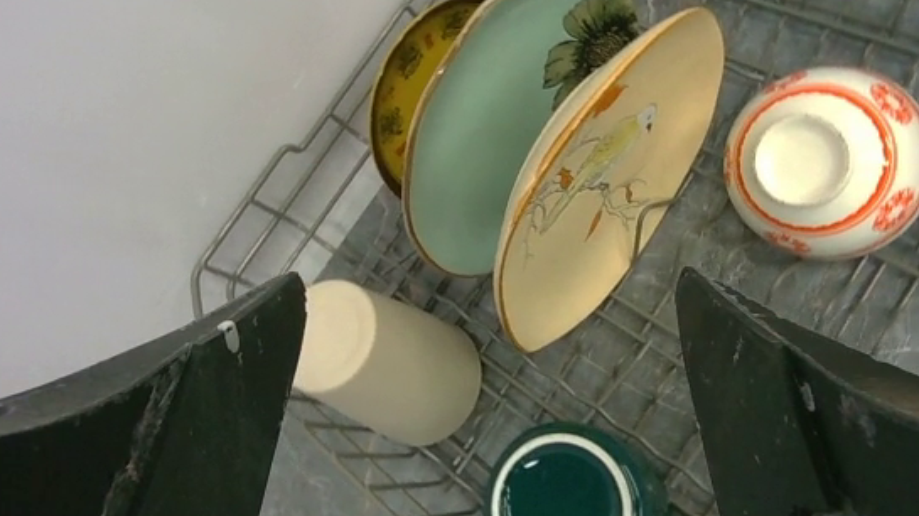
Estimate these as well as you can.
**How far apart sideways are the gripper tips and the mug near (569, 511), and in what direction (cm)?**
right by 3.6

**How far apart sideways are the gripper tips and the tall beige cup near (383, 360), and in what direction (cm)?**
left by 5.7

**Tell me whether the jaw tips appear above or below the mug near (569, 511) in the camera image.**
above

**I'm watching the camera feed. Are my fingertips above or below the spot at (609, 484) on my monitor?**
above

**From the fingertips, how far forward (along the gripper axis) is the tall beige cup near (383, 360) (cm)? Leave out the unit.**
7.7

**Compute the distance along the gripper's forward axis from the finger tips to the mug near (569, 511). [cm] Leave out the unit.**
0.8

